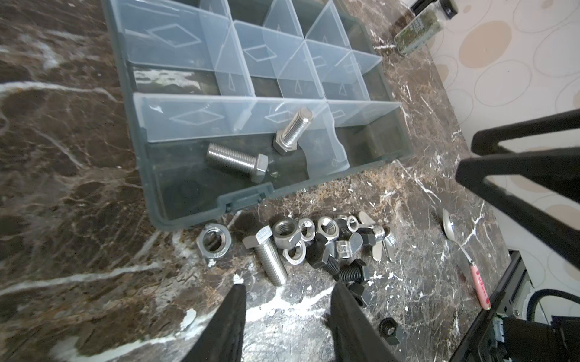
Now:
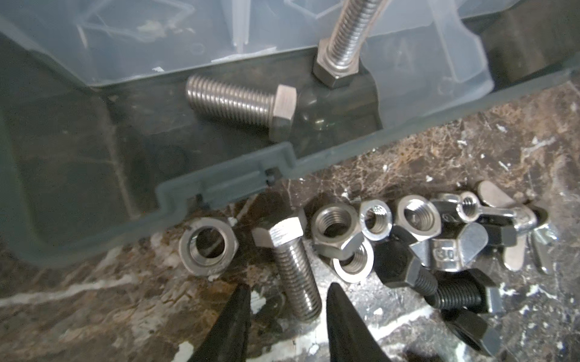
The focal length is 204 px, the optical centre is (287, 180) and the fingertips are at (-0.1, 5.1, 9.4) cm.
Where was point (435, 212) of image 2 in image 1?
[336, 225]
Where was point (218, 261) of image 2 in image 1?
[218, 253]
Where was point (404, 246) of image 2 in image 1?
[321, 244]
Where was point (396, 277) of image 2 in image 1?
[317, 260]
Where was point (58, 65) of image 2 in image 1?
[143, 132]
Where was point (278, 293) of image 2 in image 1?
[250, 275]
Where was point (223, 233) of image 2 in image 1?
[223, 234]
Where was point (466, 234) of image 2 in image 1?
[352, 239]
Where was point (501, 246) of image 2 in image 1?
[369, 246]
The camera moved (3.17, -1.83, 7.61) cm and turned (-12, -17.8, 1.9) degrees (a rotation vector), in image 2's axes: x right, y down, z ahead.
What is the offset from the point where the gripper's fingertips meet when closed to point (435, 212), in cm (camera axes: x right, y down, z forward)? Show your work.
In image 1: (336, 225)
Lens distortion: small, but non-square pixels can throw off triangulation
Depth by eye ≈ 11.2 cm
Right of the camera ≈ 8.2 cm
Down from the camera ≈ 1.6 cm
Offset = (right, down, depth) - fingertips = (8.2, 1.6, 11.2) - (-0.1, 5.1, 9.4) = (8.3, -3.5, 1.8) cm
Between the fingers? no
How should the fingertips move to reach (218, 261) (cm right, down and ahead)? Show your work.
In image 1: (218, 253)
Lens distortion: small
Without the rotation = (218, 253) rotated by (12, 17.8, -1.9) degrees = (287, 206)
Parallax in x = 287 - 218 = 69 px
Pixels from centre = 287 - 287 = 0 px
Depth = (focal length × move right - pixels from centre × move ahead) / parallax = (204 × 3.17 - 0 × 7.61) / 69 = (646.68 - 0) / 69 = 646.68 / 69 = 9.4 cm
Right of the camera ≈ -3.2 cm
Down from the camera ≈ 3.5 cm
Offset = (right, down, depth) - fingertips = (-3.2, 3.5, 9.4) - (-0.1, 5.1, 9.4) = (-3.1, -1.6, 0.0) cm
Between the fingers? maybe
